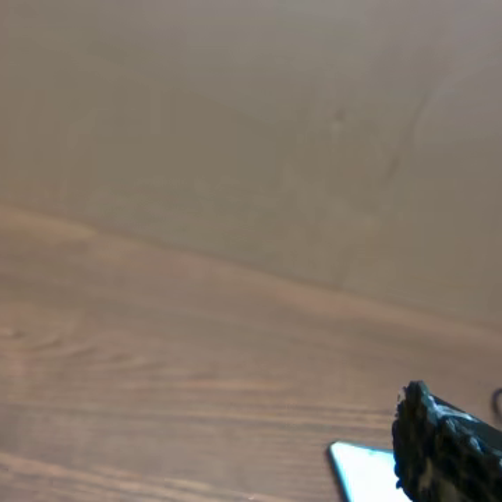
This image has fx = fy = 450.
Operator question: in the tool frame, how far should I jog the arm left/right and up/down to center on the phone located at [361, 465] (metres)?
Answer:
right by 0.140 metres / down by 0.240 metres
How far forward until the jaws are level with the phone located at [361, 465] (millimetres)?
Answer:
178 millimetres
